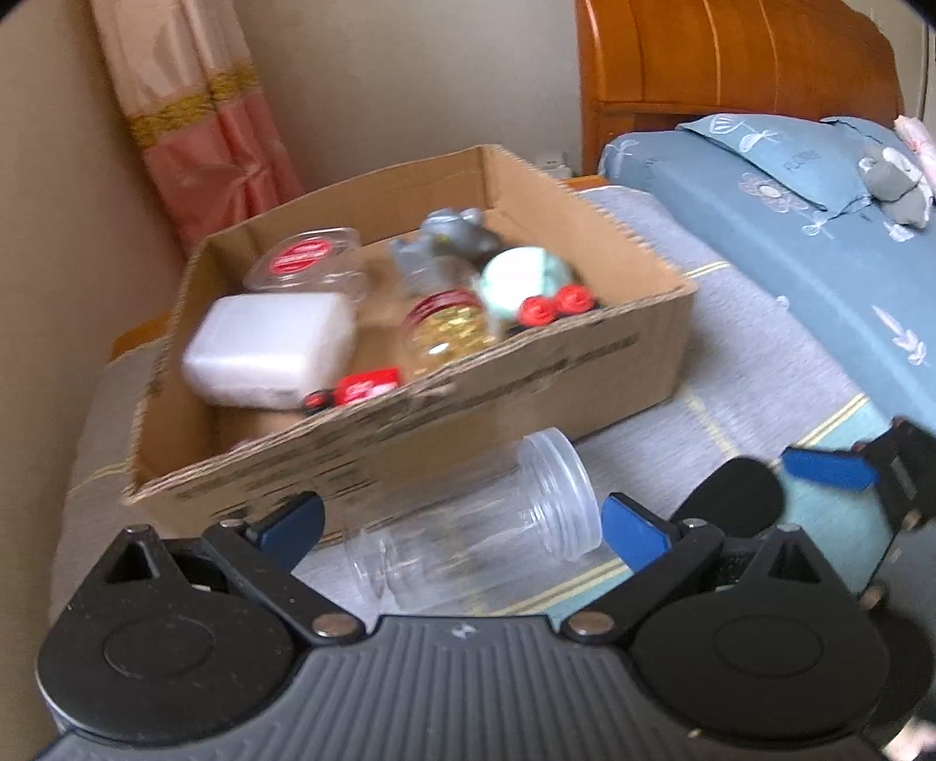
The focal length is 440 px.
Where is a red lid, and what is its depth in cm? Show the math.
Position in the image: (537, 310)
Edges: (518, 311), (557, 311)
Size in the image = 557 - 518 = 39 px
True size ≈ 1.9 cm
Distance from the camera = focal length · true size / size in the image = 440 · 1.9 / 39 = 21.4 cm
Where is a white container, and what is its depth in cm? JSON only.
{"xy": [261, 350], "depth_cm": 20.1}
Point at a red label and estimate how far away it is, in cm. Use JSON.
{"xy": [303, 254], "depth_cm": 26.6}
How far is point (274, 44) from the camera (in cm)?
62.6
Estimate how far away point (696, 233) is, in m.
0.642
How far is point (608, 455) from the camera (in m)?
0.204
